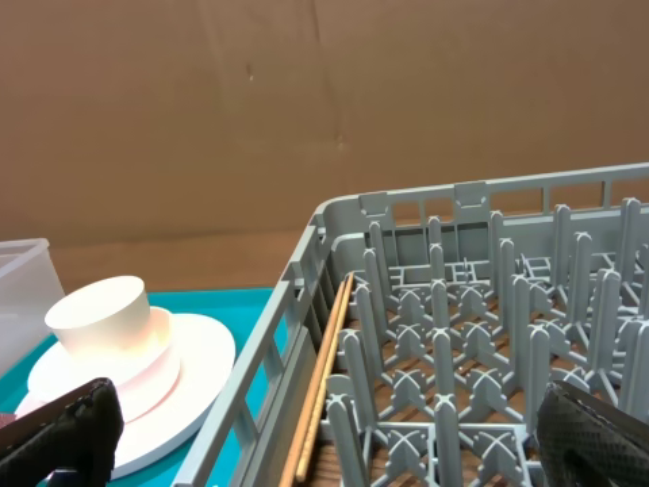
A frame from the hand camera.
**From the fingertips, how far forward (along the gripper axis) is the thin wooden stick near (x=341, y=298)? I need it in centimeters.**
29.6 centimeters

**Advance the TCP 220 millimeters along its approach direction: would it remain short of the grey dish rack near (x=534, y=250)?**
yep

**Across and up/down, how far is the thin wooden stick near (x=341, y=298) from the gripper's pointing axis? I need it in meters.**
right: 0.011 meters, down: 0.158 meters

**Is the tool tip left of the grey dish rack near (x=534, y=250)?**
yep

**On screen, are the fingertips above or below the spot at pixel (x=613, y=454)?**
above

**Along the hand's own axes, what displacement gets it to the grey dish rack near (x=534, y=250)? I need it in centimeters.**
right: 20.2 centimeters, down: 11.6 centimeters, forward: 31.8 centimeters

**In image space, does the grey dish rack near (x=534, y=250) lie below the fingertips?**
nope

